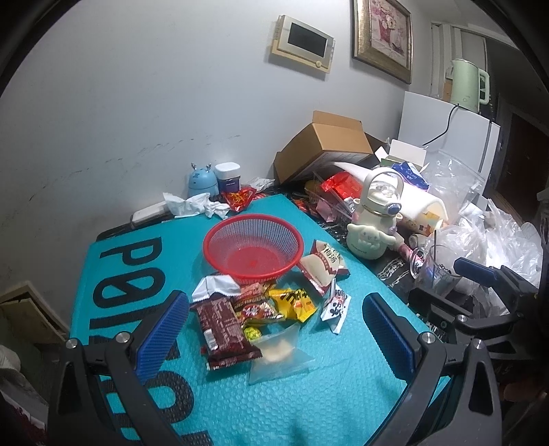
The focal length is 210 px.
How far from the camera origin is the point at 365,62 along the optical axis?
23.79 inches

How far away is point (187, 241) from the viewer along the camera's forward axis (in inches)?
17.76

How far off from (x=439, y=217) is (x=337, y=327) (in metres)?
0.405

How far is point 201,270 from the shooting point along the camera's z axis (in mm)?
386

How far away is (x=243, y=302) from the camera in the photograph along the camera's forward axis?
284 mm

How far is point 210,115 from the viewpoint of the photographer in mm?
503

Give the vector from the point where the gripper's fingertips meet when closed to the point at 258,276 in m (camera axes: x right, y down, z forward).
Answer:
(-0.021, 0.031, 0.179)

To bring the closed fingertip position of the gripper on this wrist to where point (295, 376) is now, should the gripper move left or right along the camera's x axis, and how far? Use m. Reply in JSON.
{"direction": "right", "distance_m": 0.030}

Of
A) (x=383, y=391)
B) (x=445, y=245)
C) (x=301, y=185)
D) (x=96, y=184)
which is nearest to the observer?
(x=383, y=391)

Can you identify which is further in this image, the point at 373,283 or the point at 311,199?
the point at 311,199

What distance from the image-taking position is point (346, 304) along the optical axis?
12.95 inches

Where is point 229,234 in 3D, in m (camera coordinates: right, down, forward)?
(-0.092, 0.006, 0.433)

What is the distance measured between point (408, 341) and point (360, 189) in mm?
528

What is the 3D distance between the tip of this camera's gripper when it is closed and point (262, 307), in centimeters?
16.3

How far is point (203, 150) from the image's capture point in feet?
1.810

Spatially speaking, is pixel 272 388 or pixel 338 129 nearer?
pixel 272 388

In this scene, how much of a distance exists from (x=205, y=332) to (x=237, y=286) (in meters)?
0.082

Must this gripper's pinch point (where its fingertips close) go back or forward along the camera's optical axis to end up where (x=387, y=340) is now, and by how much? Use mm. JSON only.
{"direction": "back", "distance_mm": 53}

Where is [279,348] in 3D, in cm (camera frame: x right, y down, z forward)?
(0.8, 15.5, 25.2)

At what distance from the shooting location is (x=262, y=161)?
0.669m

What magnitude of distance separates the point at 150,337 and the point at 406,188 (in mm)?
508

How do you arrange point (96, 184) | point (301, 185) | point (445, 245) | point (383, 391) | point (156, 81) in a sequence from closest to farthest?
point (383, 391) → point (445, 245) → point (156, 81) → point (96, 184) → point (301, 185)

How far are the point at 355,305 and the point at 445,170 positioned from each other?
48.8 centimetres

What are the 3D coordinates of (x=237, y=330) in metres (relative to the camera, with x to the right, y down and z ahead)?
(-0.044, 0.120, 0.233)

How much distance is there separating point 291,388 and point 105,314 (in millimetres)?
337

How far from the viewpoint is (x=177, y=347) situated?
256 millimetres
